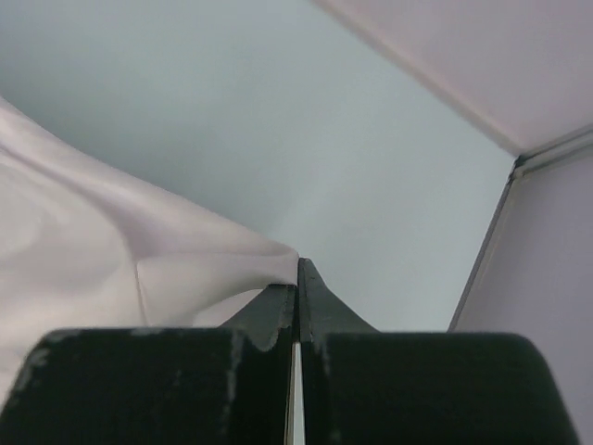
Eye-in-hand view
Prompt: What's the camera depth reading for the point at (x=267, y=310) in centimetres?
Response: Approx. 9.2 centimeters

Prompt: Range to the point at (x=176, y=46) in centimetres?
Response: Approx. 43.7 centimeters

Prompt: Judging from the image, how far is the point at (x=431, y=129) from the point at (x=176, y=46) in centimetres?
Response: Approx. 35.7 centimeters

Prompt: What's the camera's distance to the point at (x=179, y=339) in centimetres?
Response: Approx. 3.5 centimeters

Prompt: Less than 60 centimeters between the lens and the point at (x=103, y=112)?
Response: Yes

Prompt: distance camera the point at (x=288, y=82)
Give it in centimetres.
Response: Approx. 47.0 centimeters

